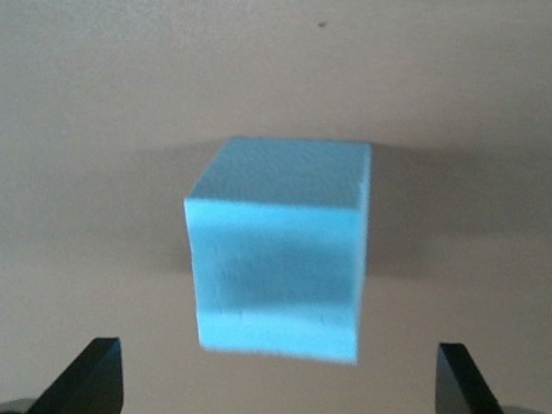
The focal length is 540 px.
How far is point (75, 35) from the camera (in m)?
0.21
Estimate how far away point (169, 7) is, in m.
0.20
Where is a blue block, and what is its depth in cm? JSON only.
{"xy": [276, 207], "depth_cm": 16.3}
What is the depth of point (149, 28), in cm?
20.3
